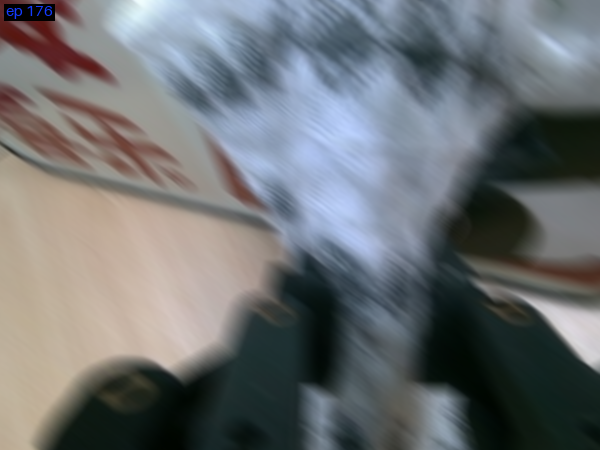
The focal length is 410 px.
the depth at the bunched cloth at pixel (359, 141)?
roughly 61 mm
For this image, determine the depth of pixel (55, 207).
roughly 233 mm
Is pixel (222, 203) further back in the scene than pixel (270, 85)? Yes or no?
yes
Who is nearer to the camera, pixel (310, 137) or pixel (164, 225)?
pixel (310, 137)
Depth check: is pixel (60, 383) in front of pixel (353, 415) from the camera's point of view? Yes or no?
no
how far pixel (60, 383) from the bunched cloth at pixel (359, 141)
roughly 210 mm
